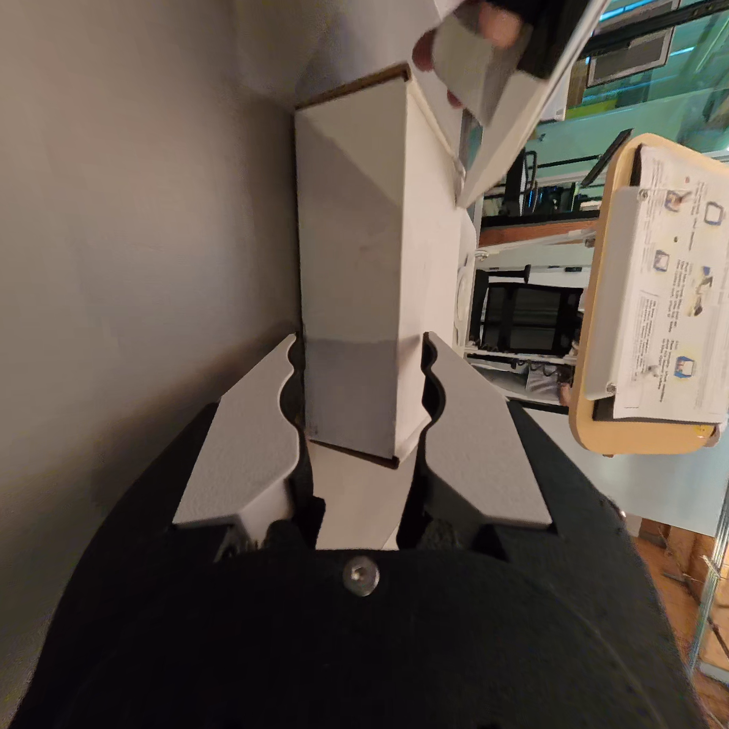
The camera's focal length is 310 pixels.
Let me know how far beyond point (145, 556) the printed sheet located at (650, 295) sits along the viewing direction. Measure in millimetres. Answer in JSON. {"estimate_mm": 281}
Need depth of point (155, 390) from the camera. Measure in millimetres. Answer in JSON. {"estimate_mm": 99}
What depth does the camera see point (537, 428) at in millimetres? Answer in JSON. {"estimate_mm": 83}
What depth would a depth sensor at the camera report for point (361, 294) in millimetres? Answer in JSON. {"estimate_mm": 134}
Tell which is farther away: point (657, 160) or point (341, 5). Answer in JSON. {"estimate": "point (657, 160)"}
the depth at point (676, 150) in millimetres? Answer in JSON. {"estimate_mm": 324}
